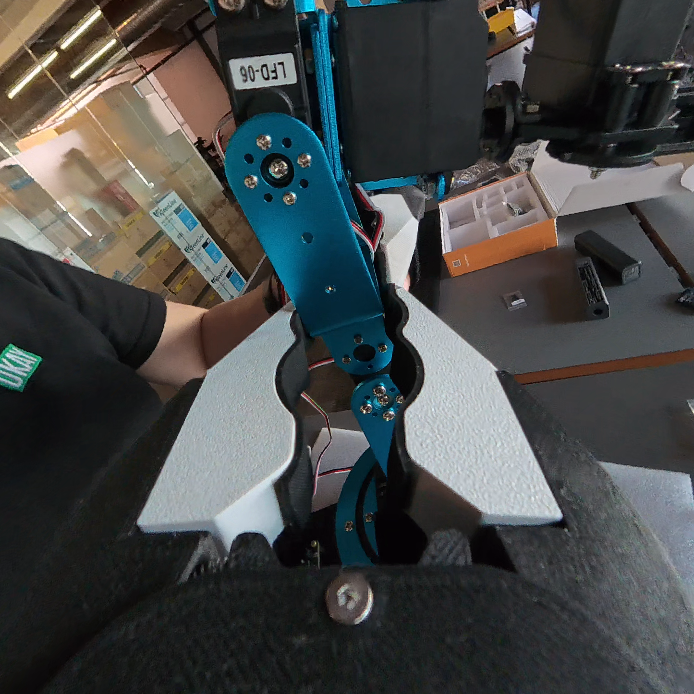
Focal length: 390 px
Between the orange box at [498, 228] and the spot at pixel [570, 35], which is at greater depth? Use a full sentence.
Out of the orange box at [498, 228] and the spot at pixel [570, 35], the one further from the camera is the orange box at [498, 228].

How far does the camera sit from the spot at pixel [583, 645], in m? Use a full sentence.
The camera is separated from the spot at pixel [583, 645] by 0.047 m.

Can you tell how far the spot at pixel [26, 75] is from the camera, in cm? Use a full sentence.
The spot at pixel [26, 75] appears at a camera distance of 258.5 cm.

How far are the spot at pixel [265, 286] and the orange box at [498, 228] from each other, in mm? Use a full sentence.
From the spot at pixel [265, 286] to the orange box at [498, 228] it is 874 mm.

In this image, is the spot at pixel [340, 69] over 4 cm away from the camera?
Yes

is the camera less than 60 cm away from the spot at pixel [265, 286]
Yes

